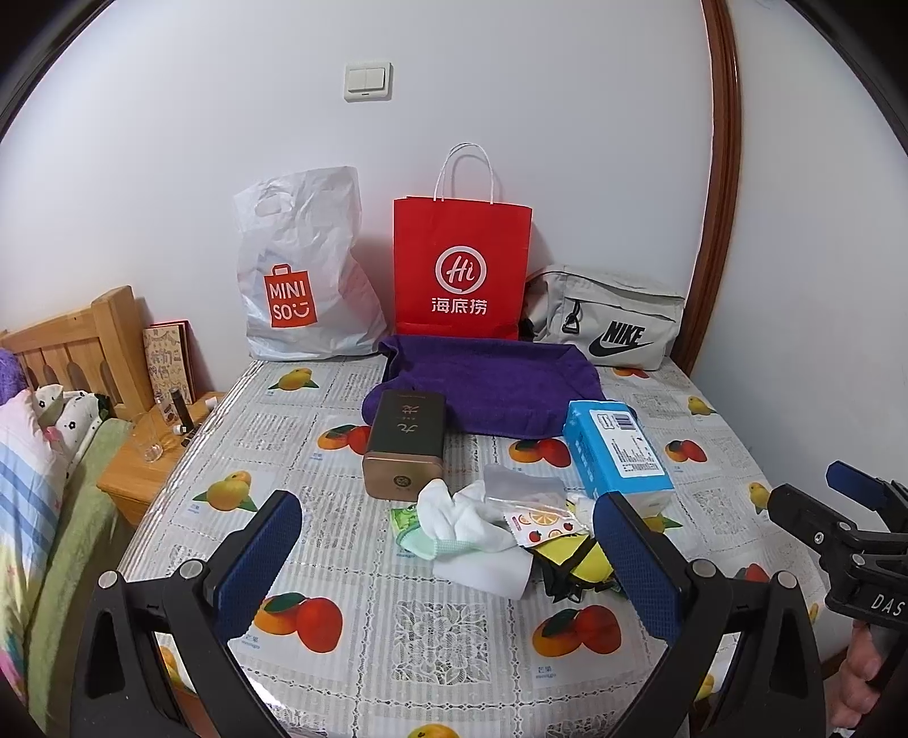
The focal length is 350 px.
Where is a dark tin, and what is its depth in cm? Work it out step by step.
Position in the image: (404, 446)
Edges: (368, 443), (443, 449)
Span in pixels = sqrt((443 - 368)**2 + (449 - 443)**2) = 75 px
Physical span ~ 7.6 cm
Depth = focal length * physical span / span in pixels = 350 * 7.6 / 75 = 35.5 cm
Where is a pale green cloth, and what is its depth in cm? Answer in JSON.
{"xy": [423, 540], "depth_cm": 28.0}
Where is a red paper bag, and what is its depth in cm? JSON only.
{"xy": [461, 267], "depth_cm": 55.2}
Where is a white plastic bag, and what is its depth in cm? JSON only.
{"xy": [303, 273], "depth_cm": 46.2}
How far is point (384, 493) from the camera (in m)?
0.354
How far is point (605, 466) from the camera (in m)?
0.339
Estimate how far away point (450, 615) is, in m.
0.257
